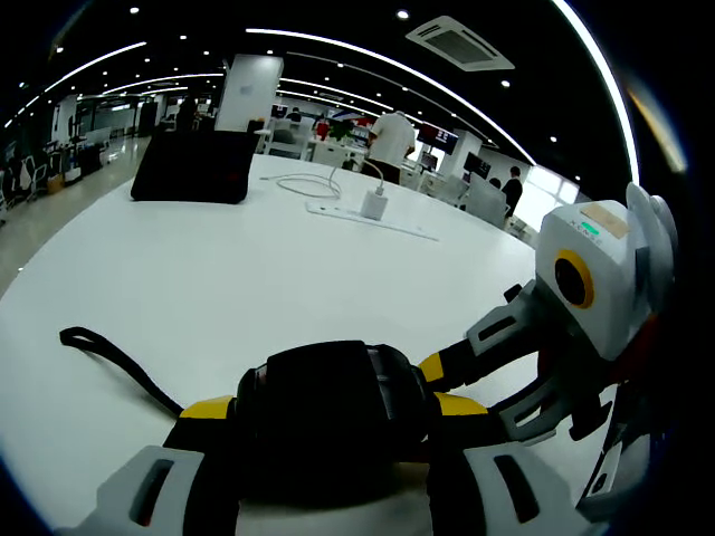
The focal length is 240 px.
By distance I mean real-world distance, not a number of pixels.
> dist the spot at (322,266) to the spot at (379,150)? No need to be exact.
309 centimetres
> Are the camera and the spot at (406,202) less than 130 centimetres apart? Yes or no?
yes
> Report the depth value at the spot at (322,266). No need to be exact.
28 centimetres
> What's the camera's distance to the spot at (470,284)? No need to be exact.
37 centimetres
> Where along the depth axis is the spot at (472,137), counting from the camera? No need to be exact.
506 centimetres
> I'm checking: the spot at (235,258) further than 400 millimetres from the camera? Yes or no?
no
